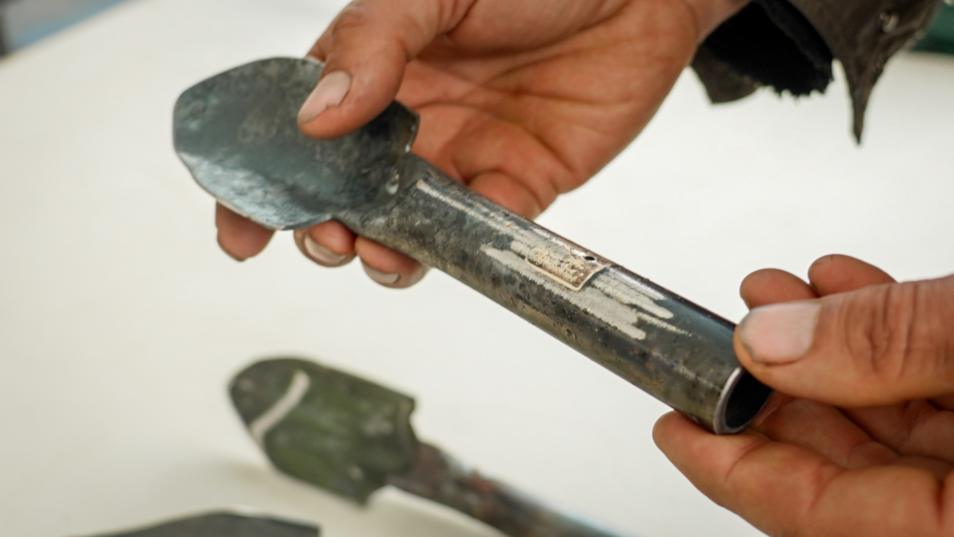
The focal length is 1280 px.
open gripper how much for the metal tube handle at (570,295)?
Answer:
23 mm.
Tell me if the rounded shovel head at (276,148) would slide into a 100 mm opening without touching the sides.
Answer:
Yep.
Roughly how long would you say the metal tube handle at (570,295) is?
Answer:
114 mm.
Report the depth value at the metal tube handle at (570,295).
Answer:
335 mm.
